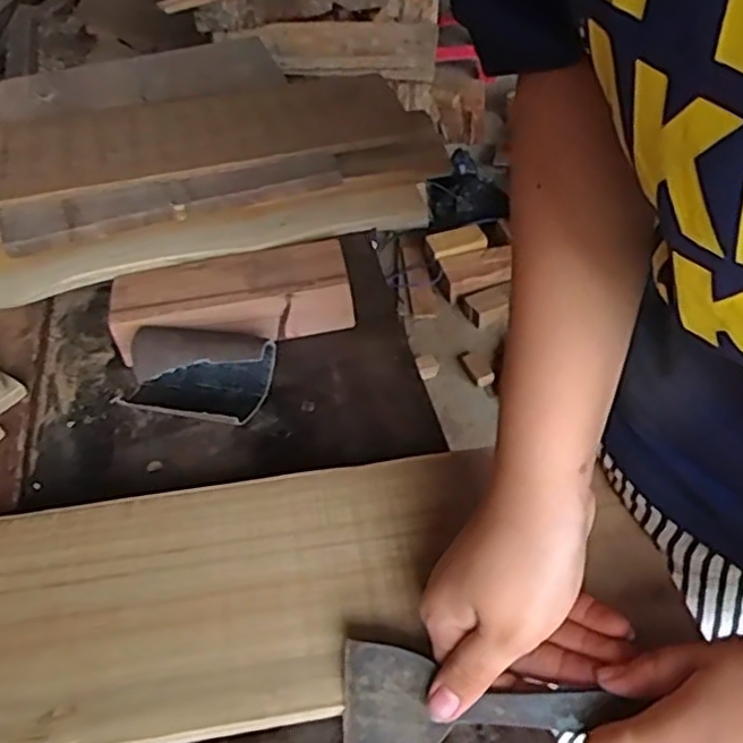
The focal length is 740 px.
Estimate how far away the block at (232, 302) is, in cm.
57.3
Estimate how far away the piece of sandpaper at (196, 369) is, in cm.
51.7
